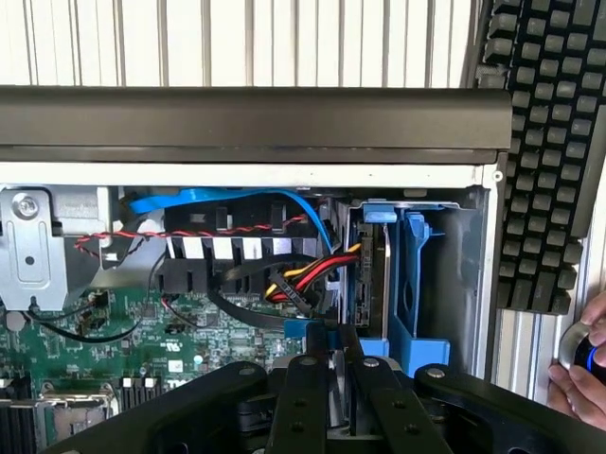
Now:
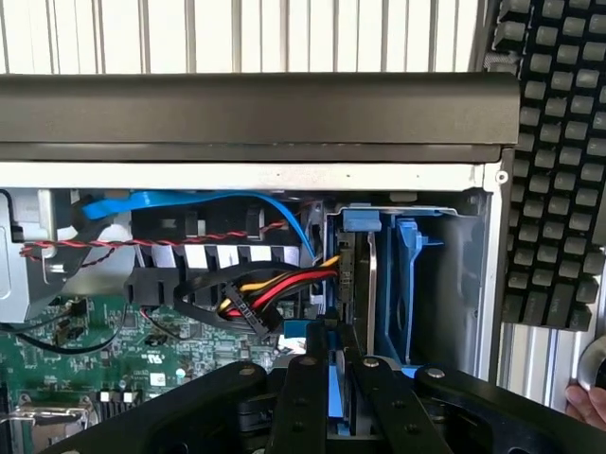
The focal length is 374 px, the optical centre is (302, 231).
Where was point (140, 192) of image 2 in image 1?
[188, 189]
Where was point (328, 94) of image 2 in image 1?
[354, 106]
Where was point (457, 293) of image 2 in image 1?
[457, 277]
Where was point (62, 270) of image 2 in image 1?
[115, 258]
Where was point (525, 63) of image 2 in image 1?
[512, 75]
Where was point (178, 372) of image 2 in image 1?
[195, 358]
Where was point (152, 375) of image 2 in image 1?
[171, 363]
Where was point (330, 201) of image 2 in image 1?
[348, 197]
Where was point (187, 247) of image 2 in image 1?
[215, 239]
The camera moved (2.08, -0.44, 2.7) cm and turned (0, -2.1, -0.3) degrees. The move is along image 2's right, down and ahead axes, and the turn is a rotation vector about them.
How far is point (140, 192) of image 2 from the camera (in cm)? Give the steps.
Match in image 1: (188, 189)
Lens distortion: small
Corrected for the turn = (188, 189) rotated by (0, 2.1, 0.3) degrees = (203, 189)
Parallax in x = 203 - 140 = 63 px
Pixels from centre = 203 - 302 = -99 px
Depth = (focal length * move right - pixels from centre * move ahead) / parallax = (374 * 2.08 - (-99) * 2.7) / 63 = (777.92 - (-267.3)) / 63 = 1045.22 / 63 = 16.6 cm
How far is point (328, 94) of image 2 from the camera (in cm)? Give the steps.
Match in image 1: (354, 106)
Lens distortion: small
Corrected for the turn = (354, 106) rotated by (0, 2.1, 0.3) degrees = (369, 106)
Parallax in x = 369 - 328 = 41 px
Pixels from centre = 369 - 302 = 67 px
Depth = (focal length * move right - pixels from centre * move ahead) / parallax = (374 * 2.08 - 67 * 2.7) / 41 = (777.92 - 180.9) / 41 = 597.02 / 41 = 14.6 cm
